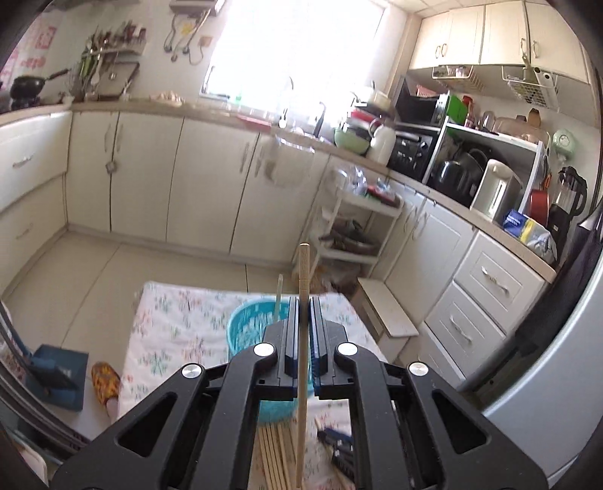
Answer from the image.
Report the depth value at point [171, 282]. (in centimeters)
99.6 centimeters.
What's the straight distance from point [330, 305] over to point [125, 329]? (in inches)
31.2 inches.
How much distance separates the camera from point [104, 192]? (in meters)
0.884 meters.
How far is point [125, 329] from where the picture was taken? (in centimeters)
67.7 centimeters.
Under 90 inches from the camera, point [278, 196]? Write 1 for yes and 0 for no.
1
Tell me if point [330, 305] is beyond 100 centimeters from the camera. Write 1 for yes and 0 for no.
0
